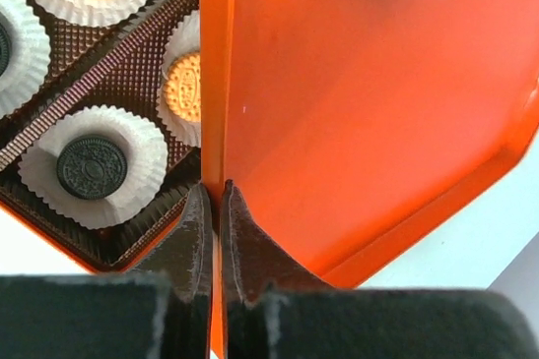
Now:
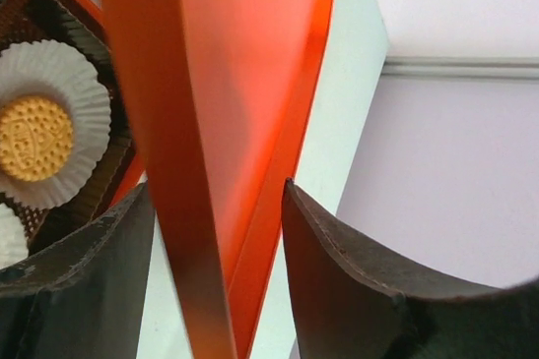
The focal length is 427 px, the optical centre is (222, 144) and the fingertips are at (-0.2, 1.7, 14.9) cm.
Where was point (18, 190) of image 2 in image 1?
[173, 122]
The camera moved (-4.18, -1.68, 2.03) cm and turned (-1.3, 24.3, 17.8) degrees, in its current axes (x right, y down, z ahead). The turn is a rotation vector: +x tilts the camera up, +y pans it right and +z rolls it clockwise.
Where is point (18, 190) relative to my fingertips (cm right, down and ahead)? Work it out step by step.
Same point in image 1: (173, 122)
Lens distortion: small
Without the rotation = (173, 122) rotated by (1.3, -24.3, -17.8) degrees = (-37, 158)
Parallax in x = -37 − 18 = -55 px
Pixels from centre = -37 − 222 = -259 px
Depth = (focal length × move right − pixels from centre × move ahead) / parallax = (427 × (-4.18) − (-259) × 2.03) / (-55) = (-1784.86 − (-525.77)) / (-55) = -1259.09 / (-55) = 22.9 cm
Right of the camera = (x − centre x) × depth / focal length = (18 − 222) × 22.9 / 427 = -10.9 cm
Down from the camera = (y − centre y) × depth / focal length = (190 − 144) × 22.9 / 427 = 2.5 cm
Offset = (right, down, depth) − fingertips = (-10.9, 2.5, 22.9) − (-0.2, 1.7, 14.9) = (-10.7, 0.8, 8.0) cm
Would closing now pinch that exact spot? no
